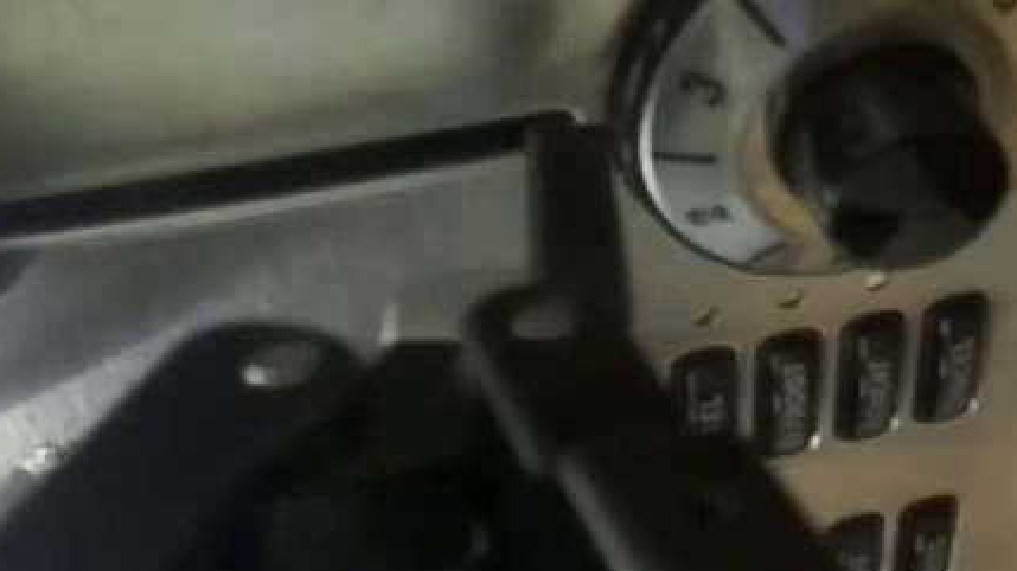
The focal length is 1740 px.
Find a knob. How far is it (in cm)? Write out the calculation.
Location: (890, 152)
Edge pixels: (849, 59), (936, 259)
Apparent size = √((936 − 849)² + (259 − 59)²) = 218 px
Actual size ≈ 2.1 cm
Distance = focal length × actual size / apparent size = 1740 × 2.1 / 218 = 16.8 cm
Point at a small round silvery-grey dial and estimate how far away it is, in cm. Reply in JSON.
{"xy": [859, 50], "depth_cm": 16.3}
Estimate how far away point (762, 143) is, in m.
0.168
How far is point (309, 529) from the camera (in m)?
0.113
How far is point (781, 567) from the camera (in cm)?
9.1
